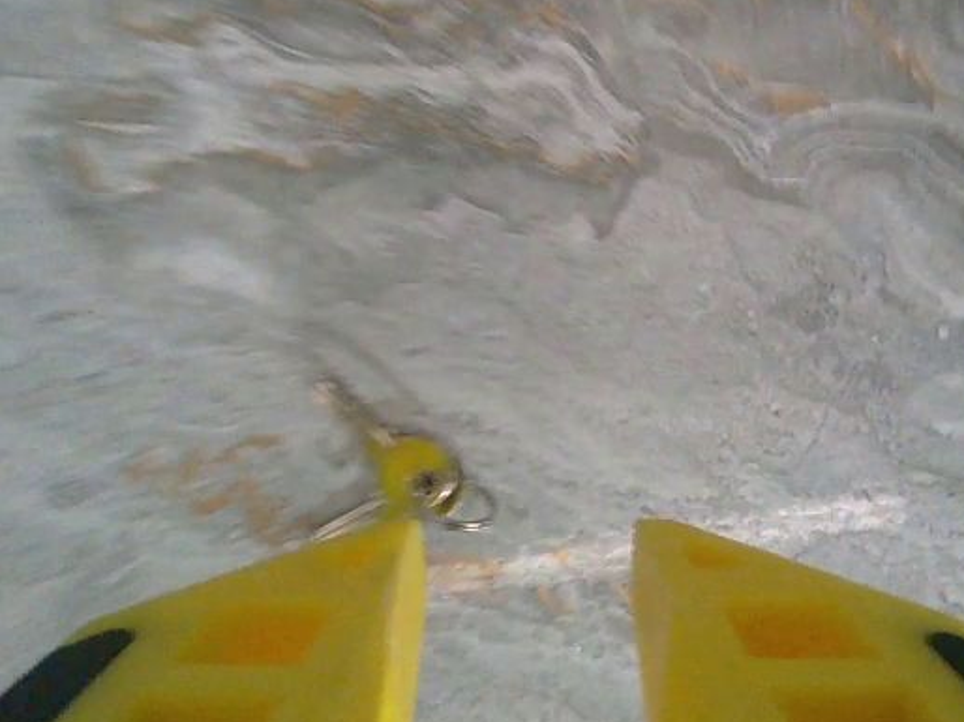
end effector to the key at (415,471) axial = 1.6 in
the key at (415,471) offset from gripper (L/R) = Left by 0.8 in
